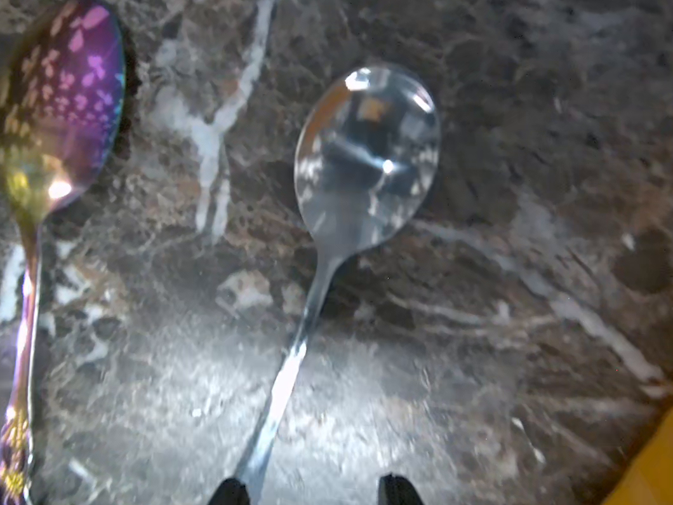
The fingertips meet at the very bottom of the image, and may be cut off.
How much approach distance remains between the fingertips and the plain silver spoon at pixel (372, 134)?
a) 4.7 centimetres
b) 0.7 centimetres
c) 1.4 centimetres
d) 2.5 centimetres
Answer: a)
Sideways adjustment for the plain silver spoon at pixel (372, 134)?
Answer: 1.5 centimetres to the right
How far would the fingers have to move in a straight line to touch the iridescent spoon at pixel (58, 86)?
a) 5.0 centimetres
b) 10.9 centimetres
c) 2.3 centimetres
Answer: b)
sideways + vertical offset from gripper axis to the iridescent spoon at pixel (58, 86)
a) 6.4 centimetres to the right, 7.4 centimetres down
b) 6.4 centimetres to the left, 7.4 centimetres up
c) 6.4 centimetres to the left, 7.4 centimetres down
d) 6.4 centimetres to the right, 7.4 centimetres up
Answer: b)
